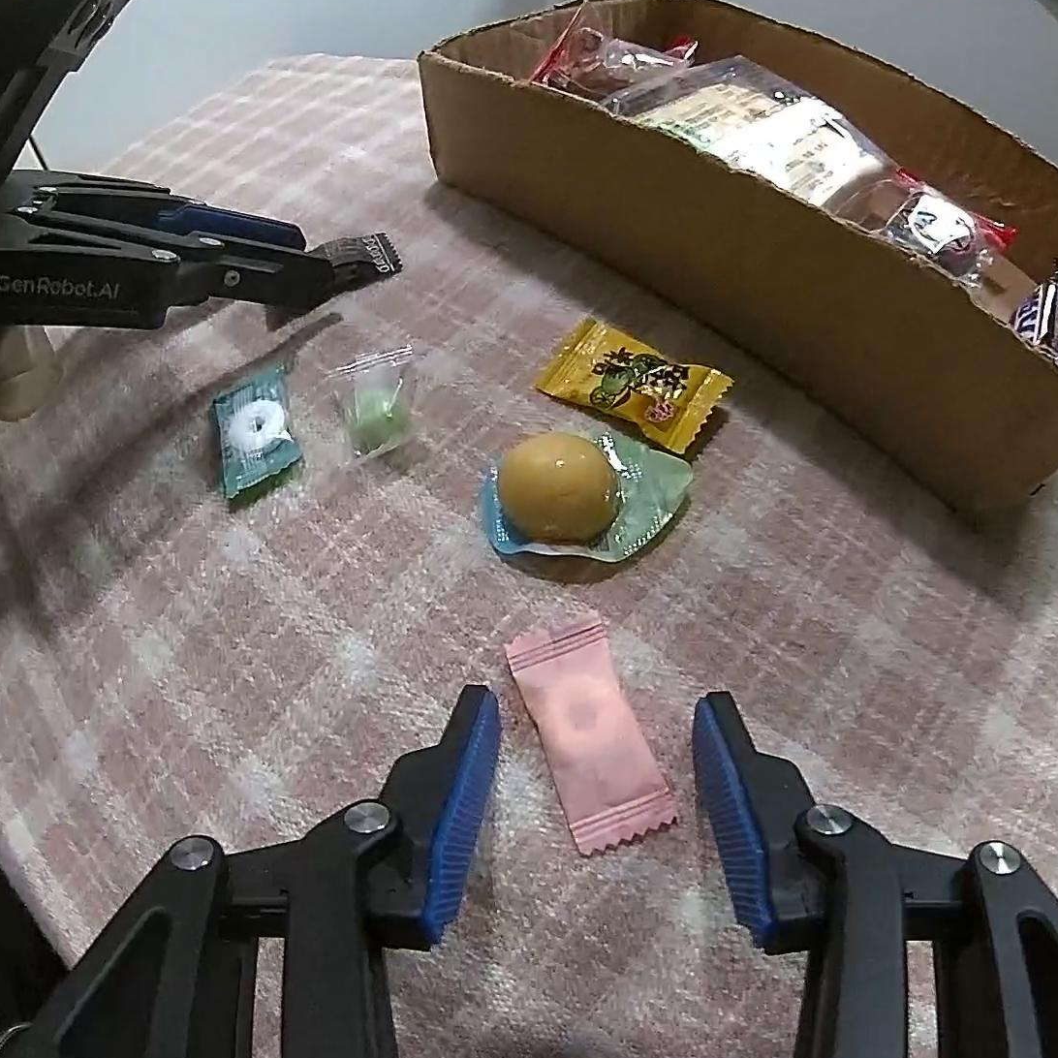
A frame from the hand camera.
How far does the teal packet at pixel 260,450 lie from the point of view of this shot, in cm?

14.9 cm

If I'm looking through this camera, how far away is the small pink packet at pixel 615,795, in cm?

11.8 cm

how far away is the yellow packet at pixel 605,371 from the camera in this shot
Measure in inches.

6.4 in

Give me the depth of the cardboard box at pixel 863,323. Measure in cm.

13.1 cm

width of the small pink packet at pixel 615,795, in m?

0.020 m

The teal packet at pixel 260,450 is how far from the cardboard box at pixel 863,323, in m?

0.165 m

